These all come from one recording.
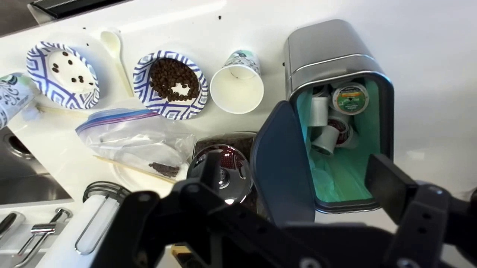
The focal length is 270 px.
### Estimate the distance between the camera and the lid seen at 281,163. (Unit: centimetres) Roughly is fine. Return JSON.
{"result_cm": 31}

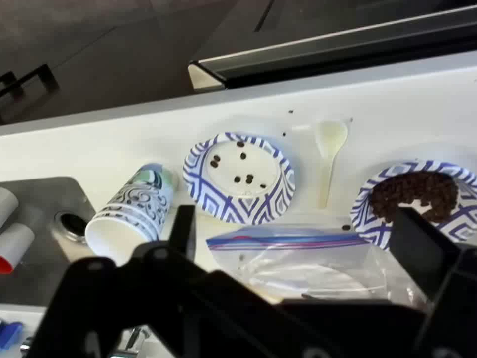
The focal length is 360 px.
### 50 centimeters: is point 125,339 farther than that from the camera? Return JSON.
{"result": true}

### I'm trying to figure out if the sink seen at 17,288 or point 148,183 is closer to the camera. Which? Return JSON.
{"result": "point 148,183"}

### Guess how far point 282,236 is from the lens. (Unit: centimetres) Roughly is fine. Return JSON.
{"result_cm": 52}

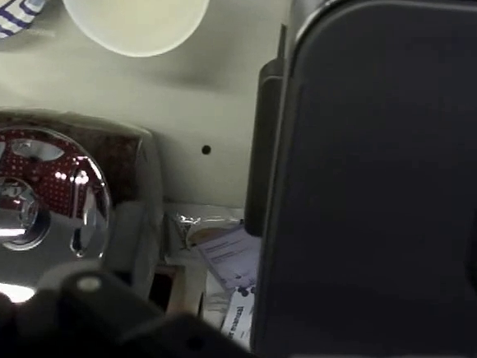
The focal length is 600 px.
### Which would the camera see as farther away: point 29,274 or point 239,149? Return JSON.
{"result": "point 239,149"}

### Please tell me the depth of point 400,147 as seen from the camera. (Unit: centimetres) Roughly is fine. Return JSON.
{"result_cm": 26}

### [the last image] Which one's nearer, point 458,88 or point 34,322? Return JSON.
{"result": "point 34,322"}

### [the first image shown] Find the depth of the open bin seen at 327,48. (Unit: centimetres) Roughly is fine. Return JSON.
{"result_cm": 37}

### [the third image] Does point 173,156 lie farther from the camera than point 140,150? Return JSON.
{"result": true}

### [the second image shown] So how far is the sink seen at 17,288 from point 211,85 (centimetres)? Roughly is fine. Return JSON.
{"result_cm": 93}

